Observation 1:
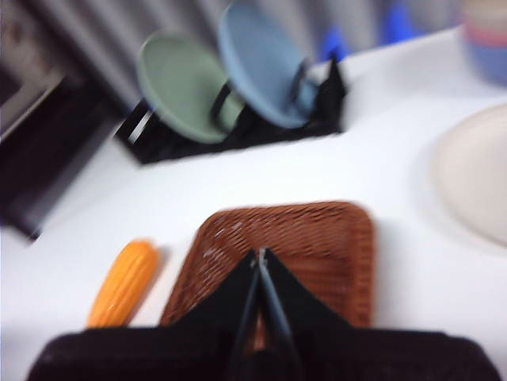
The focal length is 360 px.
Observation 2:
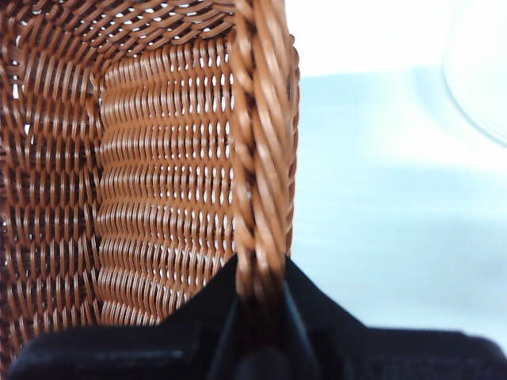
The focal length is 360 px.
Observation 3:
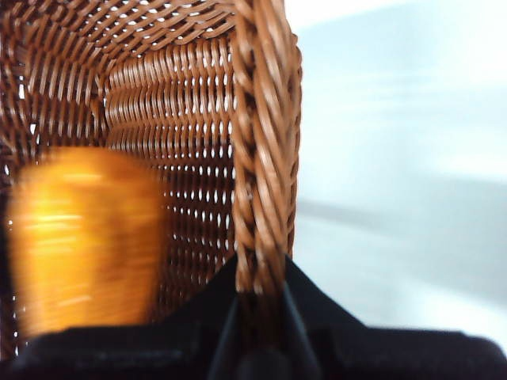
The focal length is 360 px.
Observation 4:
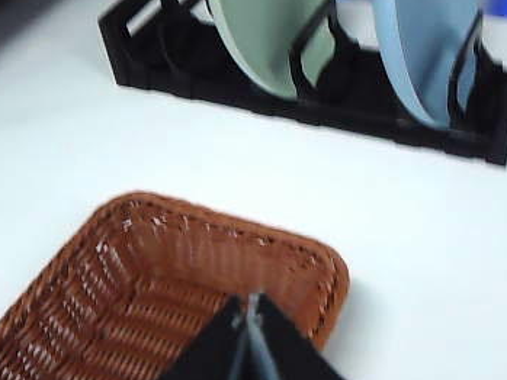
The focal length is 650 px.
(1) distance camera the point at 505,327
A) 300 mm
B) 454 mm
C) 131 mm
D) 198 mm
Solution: B
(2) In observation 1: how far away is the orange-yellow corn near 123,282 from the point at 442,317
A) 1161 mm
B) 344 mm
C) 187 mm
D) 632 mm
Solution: B
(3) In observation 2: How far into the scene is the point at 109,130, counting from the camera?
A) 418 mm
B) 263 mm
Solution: B
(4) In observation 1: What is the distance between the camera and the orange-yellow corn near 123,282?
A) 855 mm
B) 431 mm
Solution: B
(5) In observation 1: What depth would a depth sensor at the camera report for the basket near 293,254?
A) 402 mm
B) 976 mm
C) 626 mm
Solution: A
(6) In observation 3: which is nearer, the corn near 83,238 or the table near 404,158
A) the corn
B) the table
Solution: A
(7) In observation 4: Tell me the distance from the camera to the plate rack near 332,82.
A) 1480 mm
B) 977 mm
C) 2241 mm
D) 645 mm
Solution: D
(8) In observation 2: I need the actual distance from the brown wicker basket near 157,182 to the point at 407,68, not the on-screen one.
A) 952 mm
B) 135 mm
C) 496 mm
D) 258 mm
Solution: D
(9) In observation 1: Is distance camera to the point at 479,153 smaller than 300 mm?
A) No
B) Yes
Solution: A
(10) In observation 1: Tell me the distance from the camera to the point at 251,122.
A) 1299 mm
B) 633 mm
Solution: B
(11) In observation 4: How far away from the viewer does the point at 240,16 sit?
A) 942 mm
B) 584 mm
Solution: B
